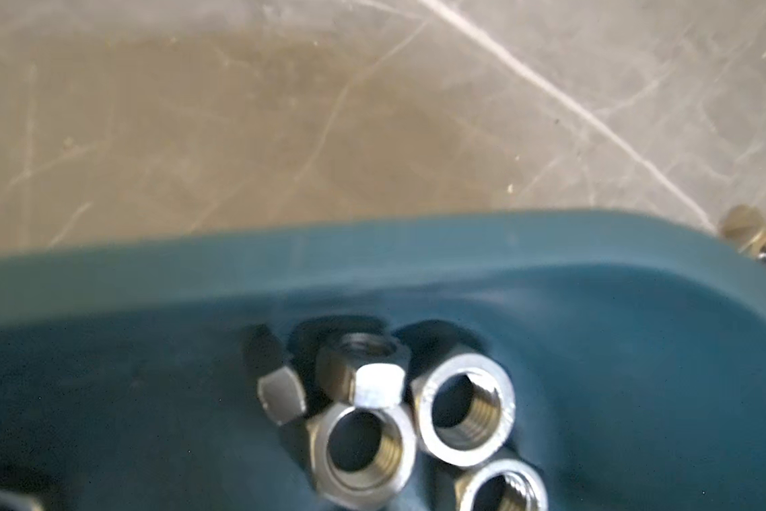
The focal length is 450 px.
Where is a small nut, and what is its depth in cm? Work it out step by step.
Position in the image: (360, 490)
Edges: (306, 458), (414, 458)
Size in the image = 414 - 306 = 108 px
Actual size: about 2.3 cm
Distance from the camera = focal length * actual size / size in the image = 450 * 2.3 / 108 = 9.6 cm
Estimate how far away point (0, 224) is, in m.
0.095
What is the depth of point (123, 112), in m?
0.099
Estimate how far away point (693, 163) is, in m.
0.132
